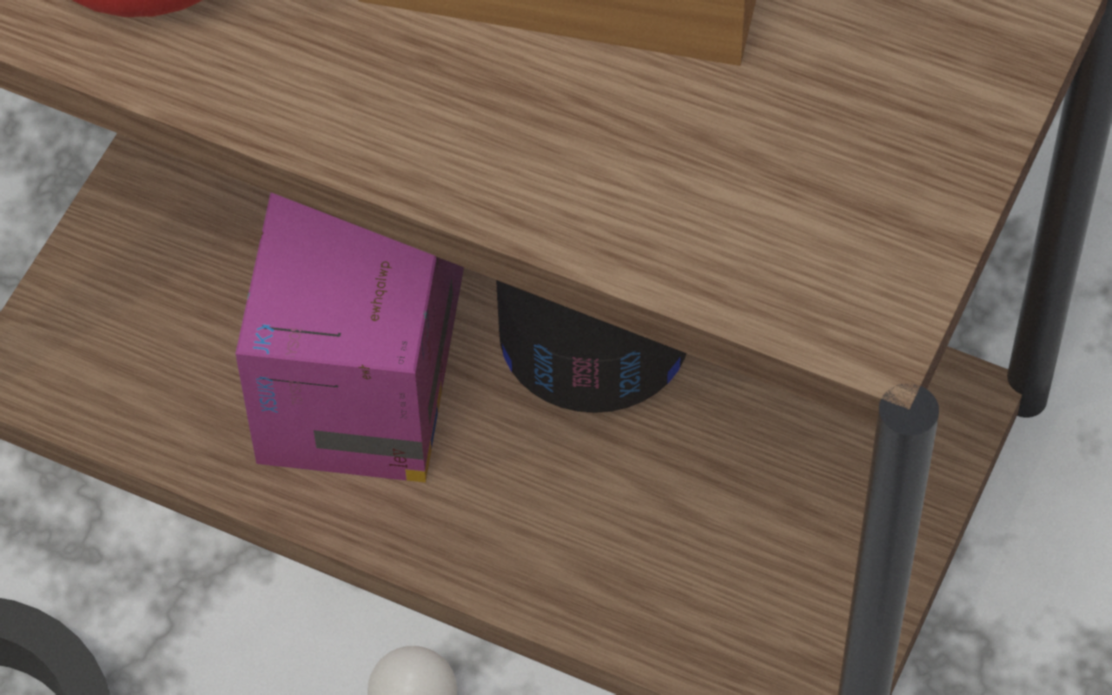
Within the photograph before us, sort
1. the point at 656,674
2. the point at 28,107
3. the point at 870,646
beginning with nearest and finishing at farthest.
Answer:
the point at 870,646 → the point at 656,674 → the point at 28,107

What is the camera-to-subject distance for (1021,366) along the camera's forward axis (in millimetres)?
1127

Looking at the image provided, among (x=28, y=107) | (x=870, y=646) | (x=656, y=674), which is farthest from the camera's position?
(x=28, y=107)

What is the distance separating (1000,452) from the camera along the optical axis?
1.144 m

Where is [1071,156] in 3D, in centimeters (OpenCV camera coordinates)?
(16.4, -6.1, 101.5)

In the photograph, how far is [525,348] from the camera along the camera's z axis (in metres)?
1.115

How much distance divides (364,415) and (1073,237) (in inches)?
9.67

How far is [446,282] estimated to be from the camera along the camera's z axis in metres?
1.123

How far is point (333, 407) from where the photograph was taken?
3.569 feet

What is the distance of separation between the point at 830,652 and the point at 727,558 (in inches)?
1.96

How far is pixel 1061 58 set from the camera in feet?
3.024

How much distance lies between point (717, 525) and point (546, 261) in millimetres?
250

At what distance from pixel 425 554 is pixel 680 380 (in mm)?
114

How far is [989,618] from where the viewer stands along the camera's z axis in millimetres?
1112

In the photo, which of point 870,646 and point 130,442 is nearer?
point 870,646

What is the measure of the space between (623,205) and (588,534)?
0.241 metres

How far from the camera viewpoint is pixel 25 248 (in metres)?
1.198

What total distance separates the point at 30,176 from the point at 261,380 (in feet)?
0.607

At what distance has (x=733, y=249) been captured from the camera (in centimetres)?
88.9

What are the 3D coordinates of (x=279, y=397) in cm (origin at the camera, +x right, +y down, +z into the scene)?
(-9.4, 1.7, 108.7)

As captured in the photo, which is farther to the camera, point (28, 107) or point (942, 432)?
point (28, 107)

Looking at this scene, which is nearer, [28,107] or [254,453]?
[254,453]

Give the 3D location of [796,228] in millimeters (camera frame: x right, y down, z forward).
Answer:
(67, -33, 892)
